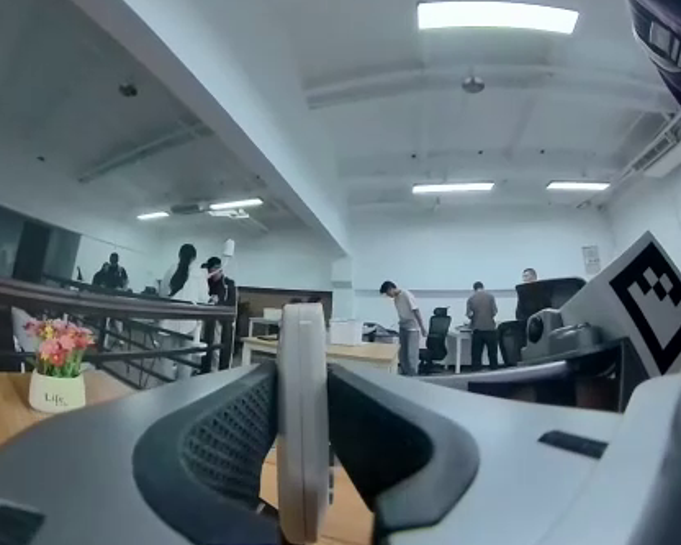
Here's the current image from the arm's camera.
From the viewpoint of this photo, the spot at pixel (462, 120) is 103in away.
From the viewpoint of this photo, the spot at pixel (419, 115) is 103in away.
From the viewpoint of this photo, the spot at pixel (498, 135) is 109in away.
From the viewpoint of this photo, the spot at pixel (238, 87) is 49in away.
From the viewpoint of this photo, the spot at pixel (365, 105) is 99in away.
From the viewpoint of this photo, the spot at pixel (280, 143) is 72in away.
